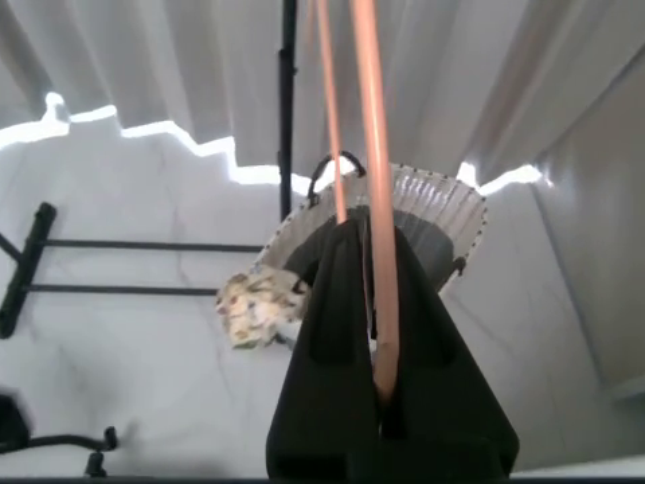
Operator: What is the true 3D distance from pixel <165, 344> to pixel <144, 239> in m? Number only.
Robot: 0.33
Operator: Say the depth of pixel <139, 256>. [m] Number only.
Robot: 1.27
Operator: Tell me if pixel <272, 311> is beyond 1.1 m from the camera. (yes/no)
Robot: No
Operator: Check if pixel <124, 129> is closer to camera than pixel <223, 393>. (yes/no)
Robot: No
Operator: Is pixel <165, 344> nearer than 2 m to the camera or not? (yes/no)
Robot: Yes
